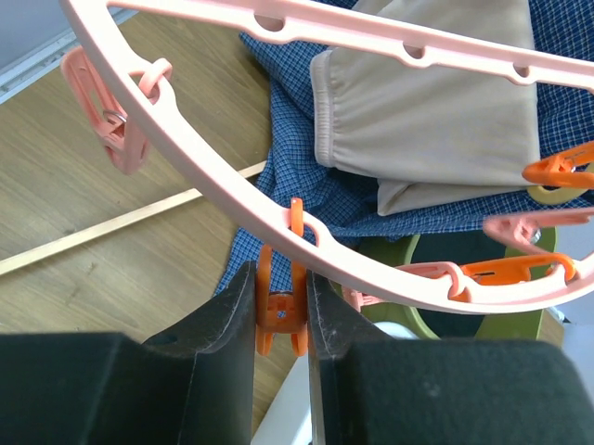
Prompt: Tell me if the spot at column 57, row 65 is nearer to the camera than 300 mm.
Response: No

Prompt: What's the camera's distance to the spot at column 185, row 307 (mm)? Just the number.
Response: 459

Prompt: Nearer to camera: the spot at column 333, row 174, or the spot at column 257, row 271?
Response: spot at column 257, row 271

Prompt: What depth does the camera see the spot at column 73, row 179 at (mm)? Just the number.
Response: 428

